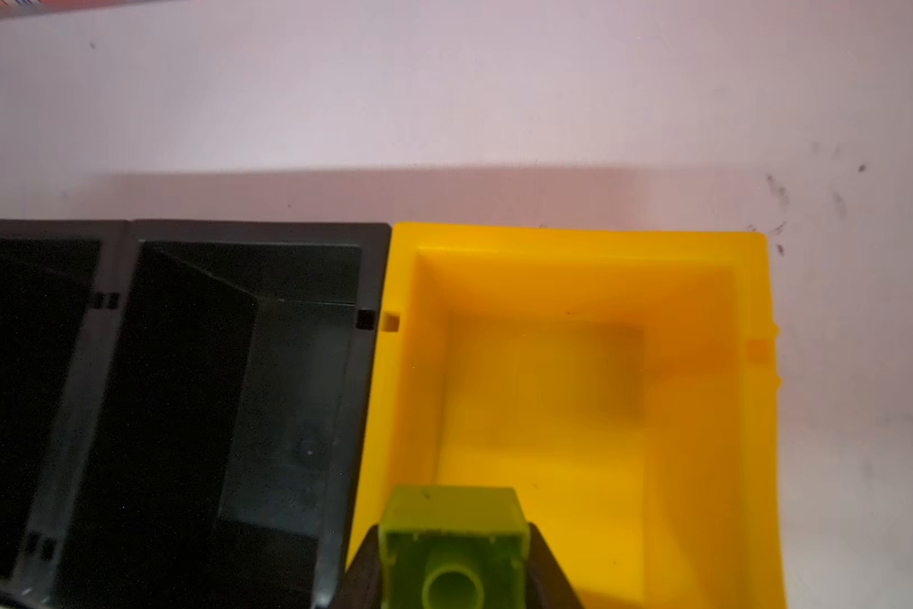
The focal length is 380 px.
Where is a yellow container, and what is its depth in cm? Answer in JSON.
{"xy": [574, 374], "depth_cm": 18.9}
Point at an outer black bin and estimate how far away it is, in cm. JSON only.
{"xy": [203, 549], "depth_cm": 20.2}
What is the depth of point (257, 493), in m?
0.21
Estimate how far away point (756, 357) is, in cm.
11.3
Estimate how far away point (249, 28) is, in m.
0.28
